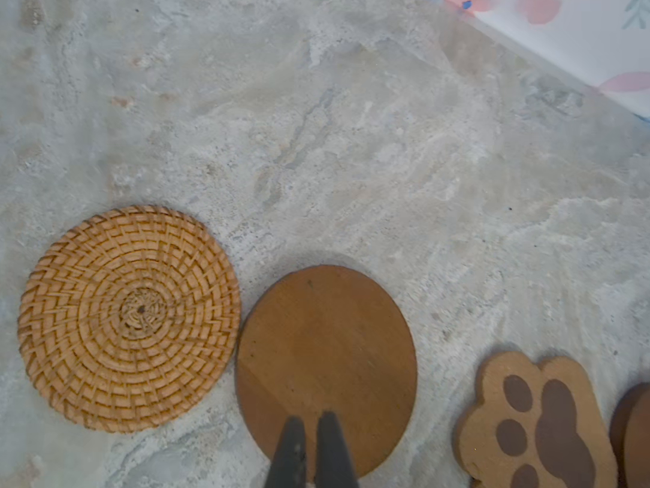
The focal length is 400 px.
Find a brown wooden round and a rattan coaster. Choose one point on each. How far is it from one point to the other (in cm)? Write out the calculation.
Brown wooden round: pixel (327, 354), depth ≈ 22.8 cm
Rattan coaster: pixel (131, 298), depth ≈ 20.9 cm
Offset in the image plane ≈ 10.8 cm
Depth offset = 22.8 − 20.9 = 1.9 cm
Distance = √(offset in the image plane² + depth offset²) = √(10.8² + 1.9²) = 11.0 cm
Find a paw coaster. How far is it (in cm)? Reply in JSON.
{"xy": [535, 451], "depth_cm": 25.6}
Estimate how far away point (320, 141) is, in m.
0.270
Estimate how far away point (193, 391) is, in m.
0.207
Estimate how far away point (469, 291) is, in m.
0.276
